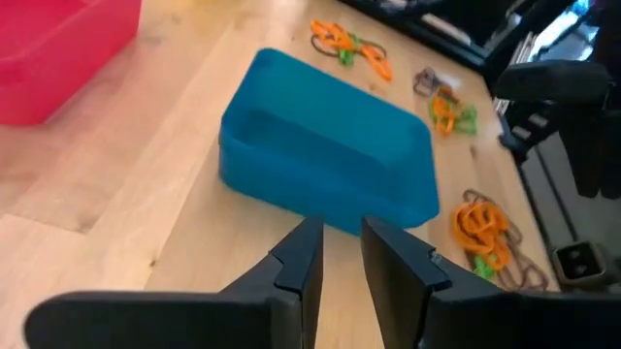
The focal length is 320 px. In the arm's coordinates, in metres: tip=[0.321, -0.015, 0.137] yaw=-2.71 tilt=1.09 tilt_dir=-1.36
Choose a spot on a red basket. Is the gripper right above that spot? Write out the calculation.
Red basket: pixel (63, 35)
Where the gripper would land: (245, 331)
Gap right in the picture ~ -0.166 m
Gap up in the picture ~ 0.154 m
Picture right, in the arm's axes = (cos(yaw), sin(yaw)) = (cos(-2.71), sin(-2.71)) = (-0.908, -0.418)
Picture up, in the arm's axes = (-sin(yaw), cos(yaw)) = (0.418, -0.908)
Move = gap right * picture right + gap up * picture up = -0.166 * (-0.908, -0.418) + 0.154 * (0.418, -0.908) = (0.215, -0.070) m
New position = tip + move = (0.321, -0.015) + (0.215, -0.070) = (0.536, -0.085) m
Length of the move = sqrt(0.215**2 + (-0.070)**2) = 0.226 m
Lined up (within 0.02 m)? 0.226 >= 0.02, so no
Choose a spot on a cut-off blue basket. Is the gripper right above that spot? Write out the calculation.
Cut-off blue basket: pixel (326, 154)
Where the gripper would land: (245, 331)
Gap right in the picture ~ 0.059 m
Gap up in the picture ~ 0.178 m
Picture right, in the arm's axes = (cos(yaw), sin(yaw)) = (cos(-2.71), sin(-2.71)) = (-0.908, -0.418)
Picture up, in the arm's axes = (-sin(yaw), cos(yaw)) = (0.418, -0.908)
Move = gap right * picture right + gap up * picture up = 0.059 * (-0.908, -0.418) + 0.178 * (0.418, -0.908) = (0.021, -0.186) m
New position = tip + move = (0.321, -0.015) + (0.021, -0.186) = (0.342, -0.201) m
Length of the move = sqrt(0.021**2 + (-0.186)**2) = 0.187 m
Lined up (within 0.02 m)? 0.187 >= 0.02, so no
